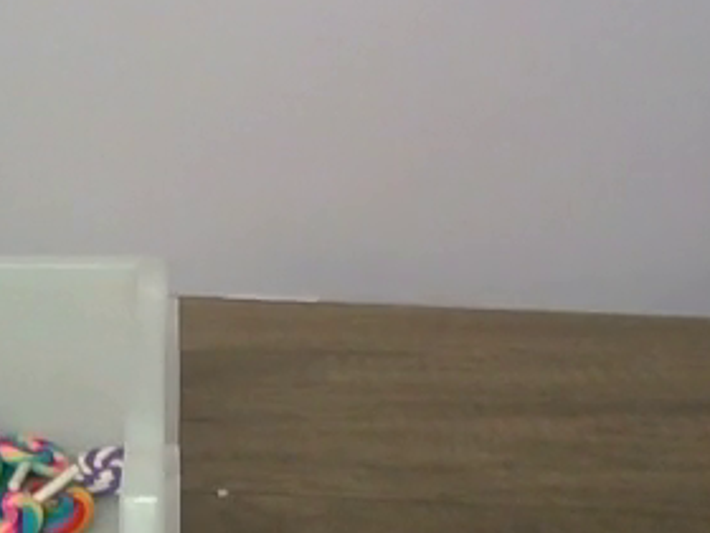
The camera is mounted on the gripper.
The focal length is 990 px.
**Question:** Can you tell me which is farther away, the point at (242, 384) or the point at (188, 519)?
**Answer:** The point at (242, 384)

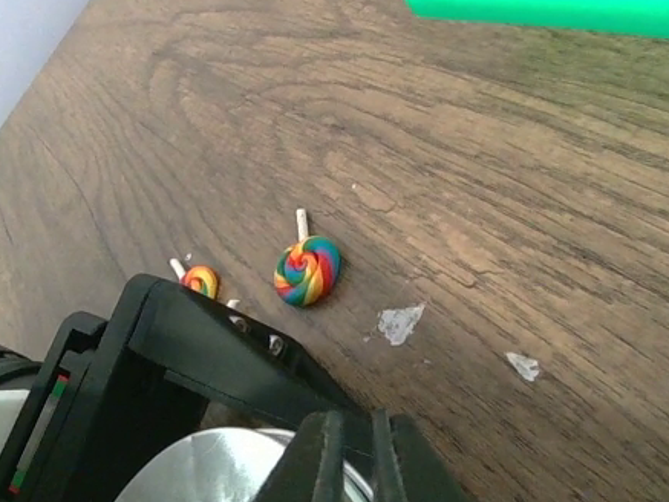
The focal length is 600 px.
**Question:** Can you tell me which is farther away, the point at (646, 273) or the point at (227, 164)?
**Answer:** The point at (227, 164)

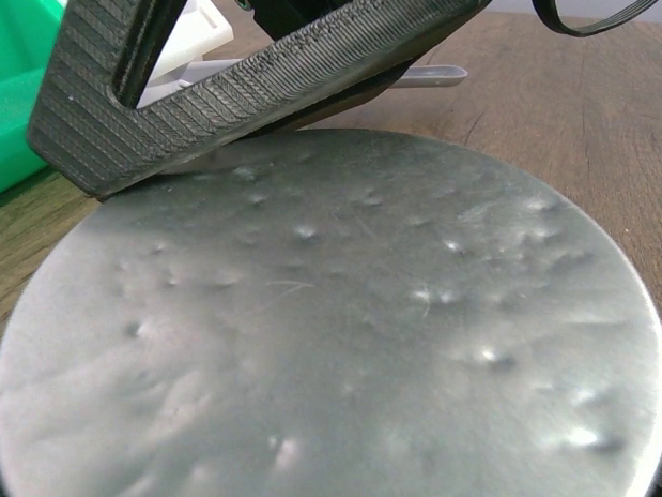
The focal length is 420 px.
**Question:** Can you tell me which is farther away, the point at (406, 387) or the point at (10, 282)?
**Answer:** The point at (10, 282)

